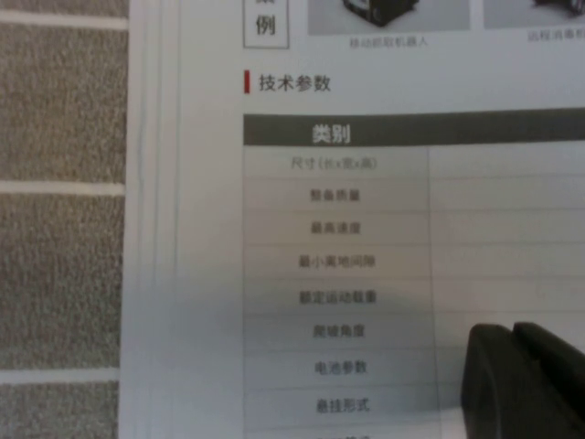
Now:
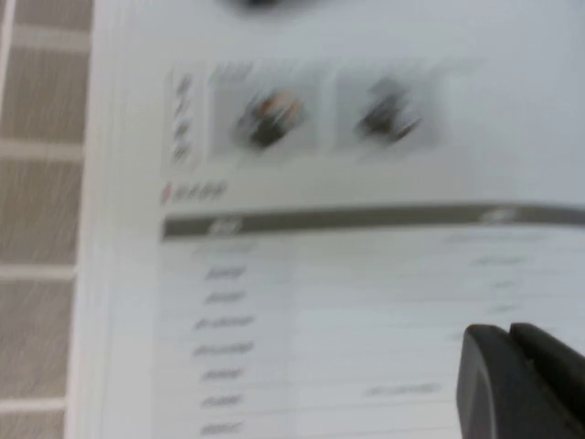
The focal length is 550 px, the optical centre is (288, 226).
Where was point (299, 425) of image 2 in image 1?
hidden
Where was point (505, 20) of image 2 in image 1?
out of view
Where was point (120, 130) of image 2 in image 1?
out of view
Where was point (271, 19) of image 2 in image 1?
out of view
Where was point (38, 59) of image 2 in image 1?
out of view
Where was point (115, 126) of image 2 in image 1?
out of view
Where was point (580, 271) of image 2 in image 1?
out of view
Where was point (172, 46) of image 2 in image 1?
out of view
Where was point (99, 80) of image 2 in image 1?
out of view
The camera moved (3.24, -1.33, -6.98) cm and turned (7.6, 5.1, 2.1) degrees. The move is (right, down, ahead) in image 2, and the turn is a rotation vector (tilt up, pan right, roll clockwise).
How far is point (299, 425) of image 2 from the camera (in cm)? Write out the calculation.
Match in image 1: hidden, so can't triangulate
Estimated depth ≈ 19.5 cm
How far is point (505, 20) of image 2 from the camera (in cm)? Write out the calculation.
Match in image 1: out of view, so can't triangulate
Estimated depth ≈ 26.0 cm
